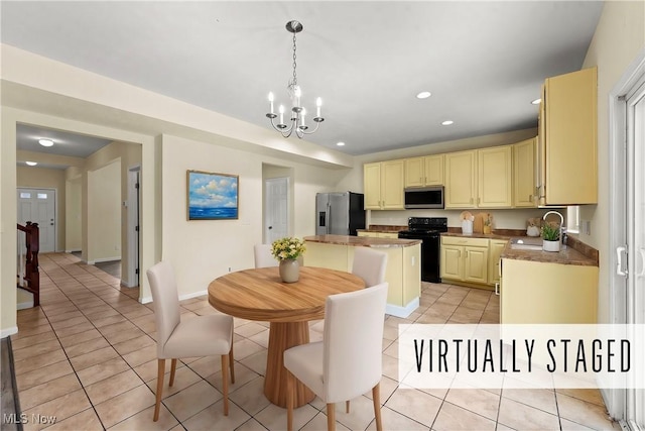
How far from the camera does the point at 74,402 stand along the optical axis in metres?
1.78

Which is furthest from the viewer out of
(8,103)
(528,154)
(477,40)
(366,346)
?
(528,154)

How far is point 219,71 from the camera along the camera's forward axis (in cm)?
254

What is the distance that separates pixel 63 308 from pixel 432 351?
445 centimetres

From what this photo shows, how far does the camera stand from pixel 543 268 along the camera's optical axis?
7.11 feet

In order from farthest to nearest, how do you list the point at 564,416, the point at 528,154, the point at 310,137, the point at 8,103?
the point at 310,137 → the point at 528,154 → the point at 8,103 → the point at 564,416

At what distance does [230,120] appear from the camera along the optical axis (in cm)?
374

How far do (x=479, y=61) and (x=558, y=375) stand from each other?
8.62 feet

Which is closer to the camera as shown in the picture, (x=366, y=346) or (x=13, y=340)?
(x=366, y=346)

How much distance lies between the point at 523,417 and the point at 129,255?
5251 mm

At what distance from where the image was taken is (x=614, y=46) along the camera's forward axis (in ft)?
5.23

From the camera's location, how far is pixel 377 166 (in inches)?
225

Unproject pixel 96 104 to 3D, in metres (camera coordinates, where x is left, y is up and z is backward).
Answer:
(2.18, 1.07, -2.61)

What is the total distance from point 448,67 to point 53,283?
6.68 m

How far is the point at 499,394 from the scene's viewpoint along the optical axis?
1865 mm

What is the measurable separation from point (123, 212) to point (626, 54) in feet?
20.0

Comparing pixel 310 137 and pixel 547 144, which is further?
pixel 310 137

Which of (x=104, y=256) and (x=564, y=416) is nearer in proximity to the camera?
(x=564, y=416)

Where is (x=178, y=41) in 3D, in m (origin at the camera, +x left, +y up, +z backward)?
(1.12, 1.35, -2.11)

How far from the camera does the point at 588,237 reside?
2.27 metres

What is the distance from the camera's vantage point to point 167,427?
5.13 feet

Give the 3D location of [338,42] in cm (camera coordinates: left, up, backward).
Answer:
(-12, 136, -213)

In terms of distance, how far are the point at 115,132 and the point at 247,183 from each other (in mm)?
1852
